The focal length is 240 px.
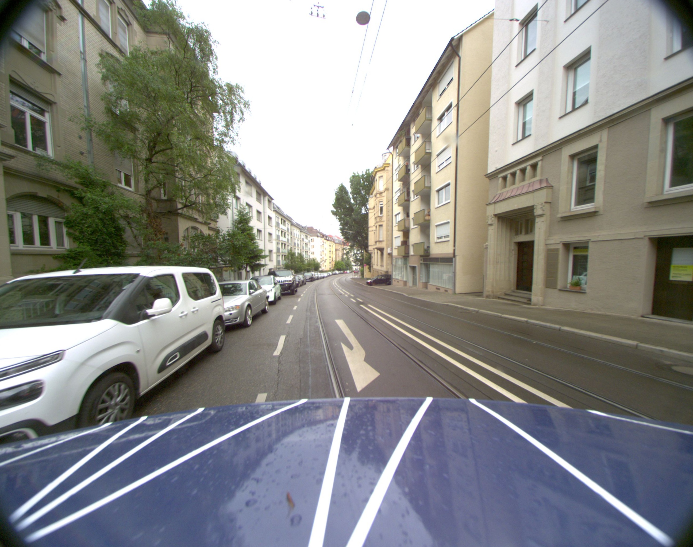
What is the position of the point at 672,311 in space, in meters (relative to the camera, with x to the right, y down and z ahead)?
(8.73, 0.94, 6.55)

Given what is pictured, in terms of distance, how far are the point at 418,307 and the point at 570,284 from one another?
5656 millimetres

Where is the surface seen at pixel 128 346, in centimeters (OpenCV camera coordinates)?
(-242, 77, 268)

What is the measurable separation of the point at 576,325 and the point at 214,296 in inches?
378

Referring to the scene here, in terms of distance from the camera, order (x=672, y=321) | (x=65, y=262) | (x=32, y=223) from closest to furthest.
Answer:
(x=672, y=321) → (x=32, y=223) → (x=65, y=262)

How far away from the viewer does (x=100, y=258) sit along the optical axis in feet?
34.2

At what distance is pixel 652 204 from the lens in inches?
258

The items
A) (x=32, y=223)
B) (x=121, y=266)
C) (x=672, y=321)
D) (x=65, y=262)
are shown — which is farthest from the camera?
(x=121, y=266)

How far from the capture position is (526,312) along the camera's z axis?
915 cm

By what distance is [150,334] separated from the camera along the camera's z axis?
3050 mm

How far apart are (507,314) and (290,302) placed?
414 inches

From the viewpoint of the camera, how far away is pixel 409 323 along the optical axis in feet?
26.0

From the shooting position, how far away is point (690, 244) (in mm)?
6191

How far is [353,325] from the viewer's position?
304 inches

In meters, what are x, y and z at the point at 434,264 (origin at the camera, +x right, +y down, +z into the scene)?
(6.85, -0.91, 19.29)

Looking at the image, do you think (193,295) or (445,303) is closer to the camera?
(193,295)

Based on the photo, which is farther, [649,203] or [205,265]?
[205,265]

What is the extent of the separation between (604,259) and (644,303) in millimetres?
1590

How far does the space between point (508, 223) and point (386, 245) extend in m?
21.8

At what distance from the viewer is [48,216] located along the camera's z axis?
8882mm

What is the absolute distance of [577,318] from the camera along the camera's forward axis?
800 centimetres

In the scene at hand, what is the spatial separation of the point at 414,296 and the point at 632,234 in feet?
34.6

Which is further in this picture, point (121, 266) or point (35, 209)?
point (121, 266)
